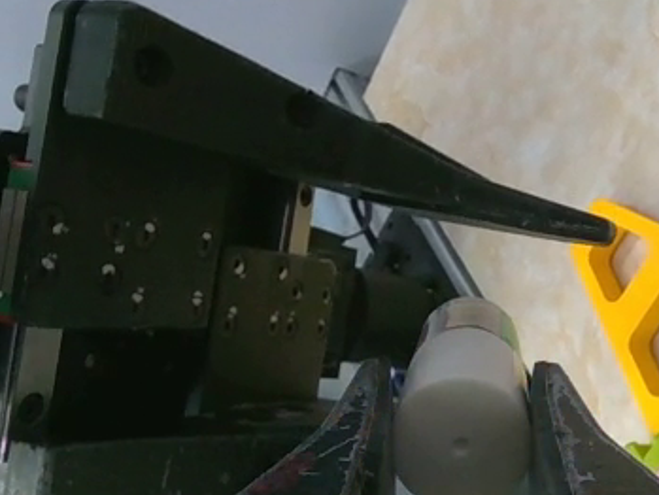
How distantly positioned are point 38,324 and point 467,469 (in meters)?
0.082

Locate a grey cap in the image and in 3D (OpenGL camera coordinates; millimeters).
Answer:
(459, 422), at (21, -28, -128)

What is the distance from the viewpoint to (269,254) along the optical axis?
20.5 centimetres

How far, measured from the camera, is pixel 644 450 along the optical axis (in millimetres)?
346

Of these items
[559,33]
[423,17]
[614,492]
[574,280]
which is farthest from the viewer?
[423,17]

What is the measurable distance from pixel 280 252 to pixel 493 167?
1.134ft

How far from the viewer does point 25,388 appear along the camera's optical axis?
6.52 inches

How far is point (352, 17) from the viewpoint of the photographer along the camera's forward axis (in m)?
0.744

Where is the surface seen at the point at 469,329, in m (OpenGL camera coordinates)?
(0.027, -0.016, -0.154)

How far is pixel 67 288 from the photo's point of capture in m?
0.163

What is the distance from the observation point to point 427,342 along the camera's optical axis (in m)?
0.156

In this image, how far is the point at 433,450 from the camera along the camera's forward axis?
0.129 meters

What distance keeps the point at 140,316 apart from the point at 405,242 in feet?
1.414

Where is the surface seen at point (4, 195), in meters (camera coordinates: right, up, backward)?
(-0.058, 0.009, -0.164)

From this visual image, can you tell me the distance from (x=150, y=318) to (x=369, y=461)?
0.290 ft

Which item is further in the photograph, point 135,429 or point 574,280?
point 574,280

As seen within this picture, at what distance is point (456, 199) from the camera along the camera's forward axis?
18.0 cm

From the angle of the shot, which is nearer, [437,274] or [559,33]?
[559,33]
